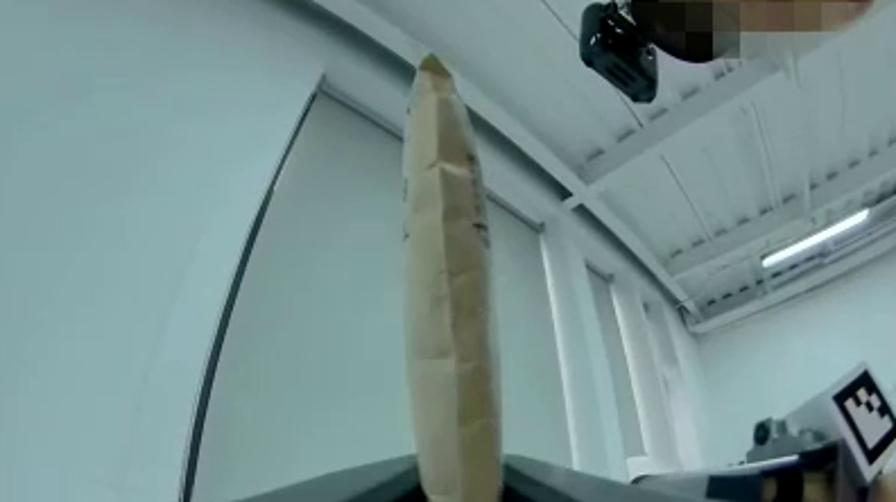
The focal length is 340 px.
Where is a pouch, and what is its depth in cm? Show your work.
Location: (451, 365)
Opposite edges: (411, 414), (499, 408)
Size in pixels = √((499 - 411)² + (414 - 408)²) = 88 px
True size ≈ 2.2 cm
Depth = focal length · true size / size in pixels = 340 · 2.2 / 88 = 8.5 cm
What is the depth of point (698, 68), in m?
1.533
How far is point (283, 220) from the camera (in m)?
0.973
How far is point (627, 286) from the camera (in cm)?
271.9
